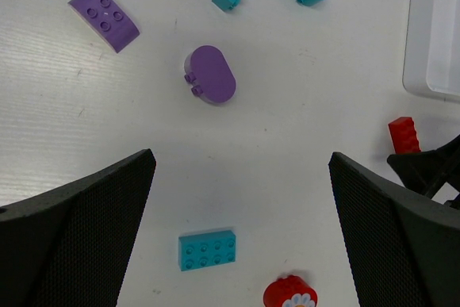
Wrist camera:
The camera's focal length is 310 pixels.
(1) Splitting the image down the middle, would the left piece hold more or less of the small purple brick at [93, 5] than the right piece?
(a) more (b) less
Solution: (a)
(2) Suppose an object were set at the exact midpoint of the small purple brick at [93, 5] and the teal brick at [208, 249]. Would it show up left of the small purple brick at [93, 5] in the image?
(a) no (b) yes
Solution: (a)
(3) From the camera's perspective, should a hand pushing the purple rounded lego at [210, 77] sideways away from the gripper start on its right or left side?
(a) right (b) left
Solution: (a)
